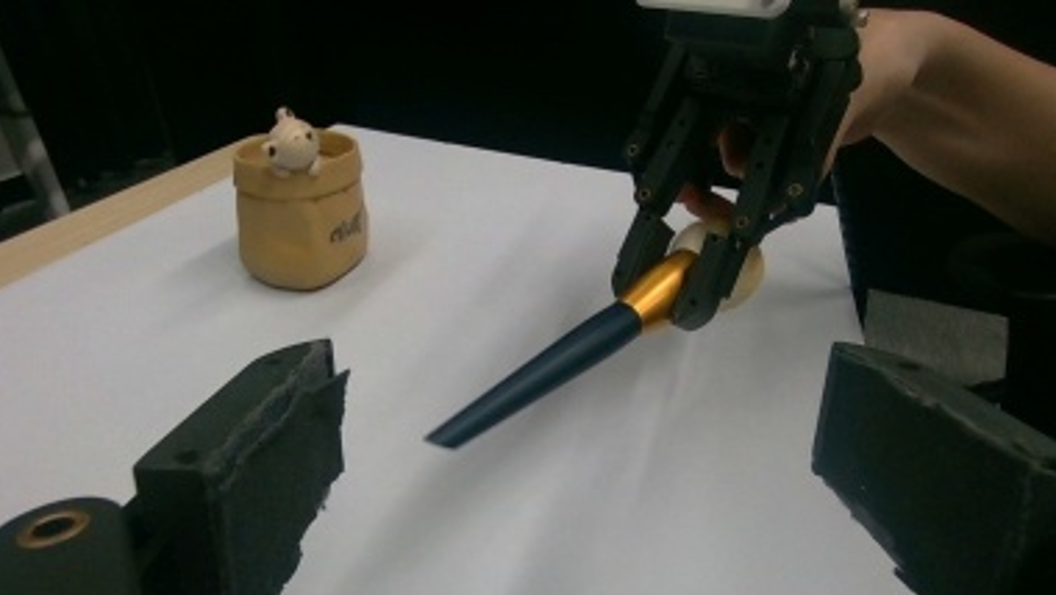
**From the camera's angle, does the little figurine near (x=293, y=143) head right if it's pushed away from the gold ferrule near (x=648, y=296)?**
No.

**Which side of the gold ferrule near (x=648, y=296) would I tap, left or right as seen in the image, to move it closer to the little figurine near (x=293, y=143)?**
Right.

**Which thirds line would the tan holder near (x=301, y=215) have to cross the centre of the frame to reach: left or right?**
Right.

